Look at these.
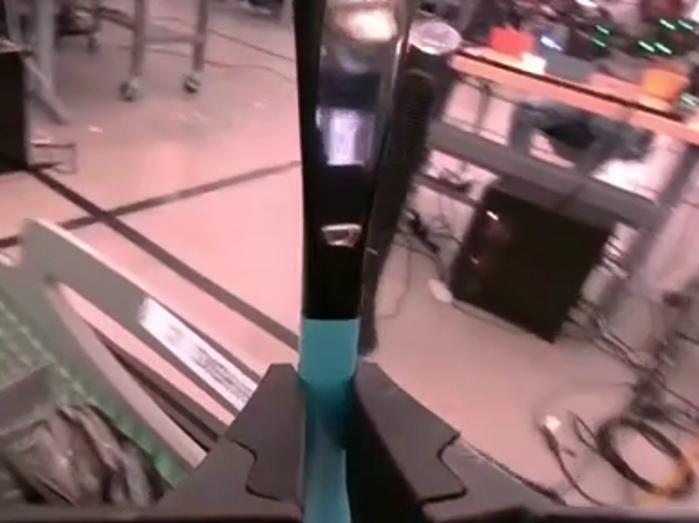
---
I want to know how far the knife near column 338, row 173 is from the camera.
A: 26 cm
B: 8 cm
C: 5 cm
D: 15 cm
B
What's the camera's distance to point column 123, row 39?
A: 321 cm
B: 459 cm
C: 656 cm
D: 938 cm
B
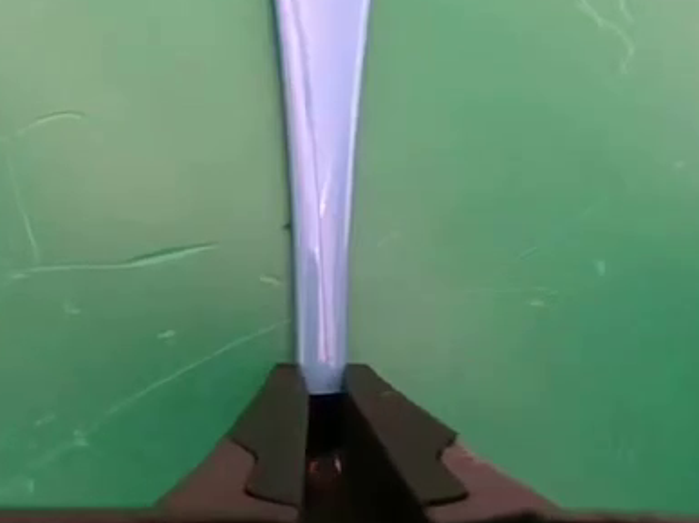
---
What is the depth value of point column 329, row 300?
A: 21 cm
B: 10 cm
B
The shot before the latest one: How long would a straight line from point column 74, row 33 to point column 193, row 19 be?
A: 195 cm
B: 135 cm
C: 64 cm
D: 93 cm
D
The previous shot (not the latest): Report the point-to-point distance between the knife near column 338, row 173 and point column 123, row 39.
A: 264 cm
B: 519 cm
B
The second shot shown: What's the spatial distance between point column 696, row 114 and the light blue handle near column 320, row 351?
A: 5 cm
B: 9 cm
B
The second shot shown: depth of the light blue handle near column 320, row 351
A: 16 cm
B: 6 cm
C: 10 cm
C
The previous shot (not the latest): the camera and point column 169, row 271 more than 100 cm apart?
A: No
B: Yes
B
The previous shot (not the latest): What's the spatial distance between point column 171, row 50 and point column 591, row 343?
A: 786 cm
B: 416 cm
B
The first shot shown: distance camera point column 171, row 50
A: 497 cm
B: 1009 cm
A
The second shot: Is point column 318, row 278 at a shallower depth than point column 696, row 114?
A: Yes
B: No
A
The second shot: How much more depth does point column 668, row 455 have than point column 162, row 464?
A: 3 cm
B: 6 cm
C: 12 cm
A
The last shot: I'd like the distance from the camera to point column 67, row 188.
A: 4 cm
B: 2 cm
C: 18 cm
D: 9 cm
D
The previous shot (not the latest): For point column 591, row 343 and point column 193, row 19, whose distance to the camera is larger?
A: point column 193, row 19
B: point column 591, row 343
A
